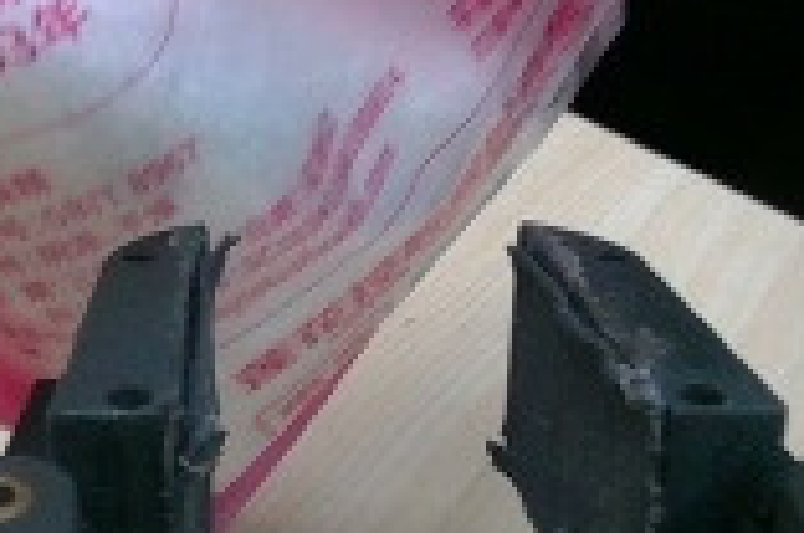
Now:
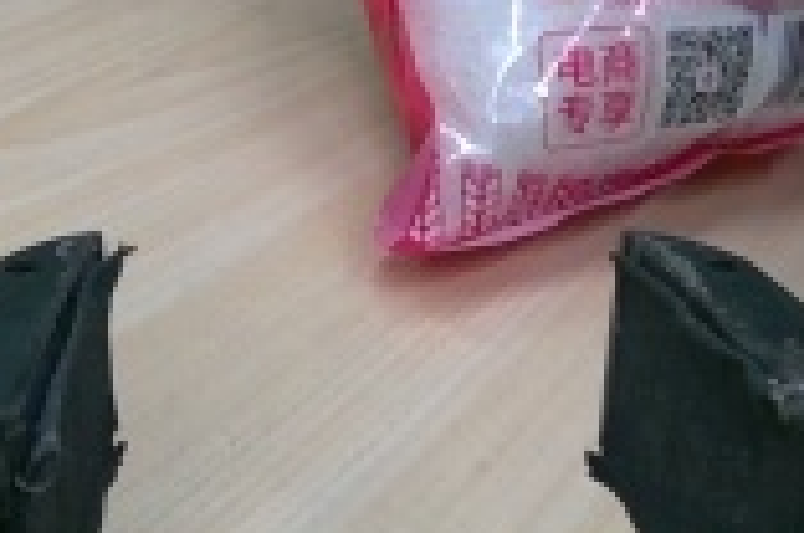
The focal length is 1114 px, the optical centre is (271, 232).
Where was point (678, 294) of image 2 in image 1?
on the gripper
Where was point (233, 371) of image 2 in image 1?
out of view
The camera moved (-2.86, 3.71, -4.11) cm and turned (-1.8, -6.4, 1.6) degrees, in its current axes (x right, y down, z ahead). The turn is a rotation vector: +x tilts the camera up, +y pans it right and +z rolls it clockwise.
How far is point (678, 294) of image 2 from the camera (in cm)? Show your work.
Same point in image 1: it moves with the camera, so can't triangulate
Depth by eye ≈ 9.1 cm
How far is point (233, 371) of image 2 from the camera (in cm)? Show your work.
Same point in image 1: out of view, so can't triangulate
Depth by eye ≈ 19.5 cm
